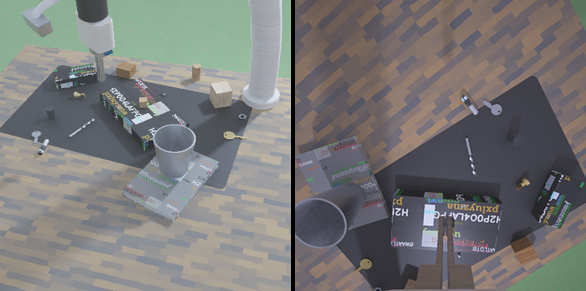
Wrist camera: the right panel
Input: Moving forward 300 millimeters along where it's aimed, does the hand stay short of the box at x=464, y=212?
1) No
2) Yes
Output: 1) No
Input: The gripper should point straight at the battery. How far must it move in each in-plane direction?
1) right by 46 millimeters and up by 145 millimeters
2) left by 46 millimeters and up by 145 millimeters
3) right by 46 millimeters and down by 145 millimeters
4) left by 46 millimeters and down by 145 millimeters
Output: 1) right by 46 millimeters and up by 145 millimeters
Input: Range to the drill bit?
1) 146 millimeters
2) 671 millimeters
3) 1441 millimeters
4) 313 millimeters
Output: 4) 313 millimeters
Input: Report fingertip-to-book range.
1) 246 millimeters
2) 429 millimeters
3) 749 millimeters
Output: 1) 246 millimeters
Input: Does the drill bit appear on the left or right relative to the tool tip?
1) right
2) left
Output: 1) right
